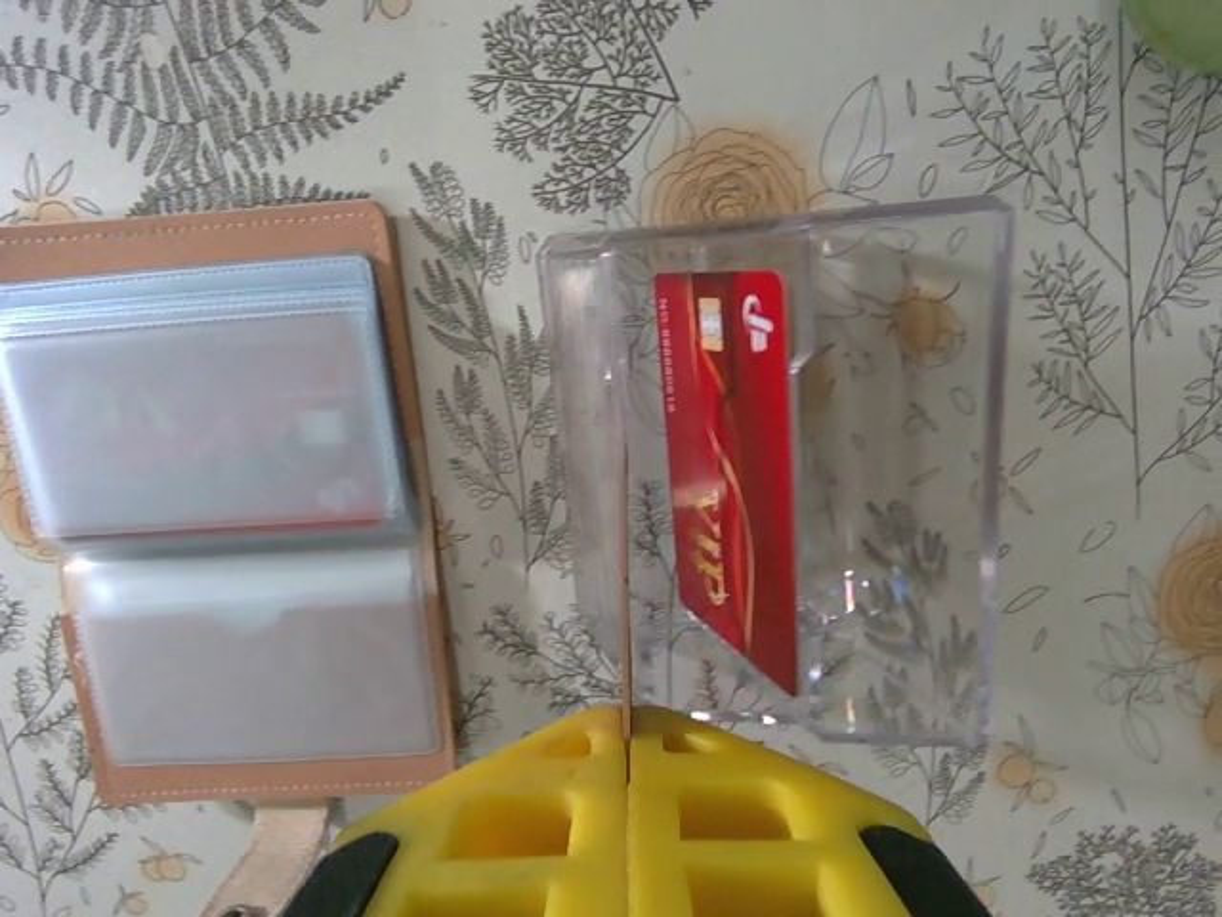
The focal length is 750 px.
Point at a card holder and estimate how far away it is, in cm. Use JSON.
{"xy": [210, 377], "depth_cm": 17.7}
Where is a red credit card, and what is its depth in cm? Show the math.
Location: (718, 319)
Opposite edges: (719, 274), (741, 652)
Apparent size = √((741 - 719)² + (652 - 274)²) = 379 px
Actual size ≈ 8.3 cm
Depth = focal length · actual size / apparent size = 750 · 8.3 / 379 = 16.4 cm
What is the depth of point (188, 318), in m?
0.175
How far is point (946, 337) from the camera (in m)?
0.186
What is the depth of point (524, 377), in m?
0.190
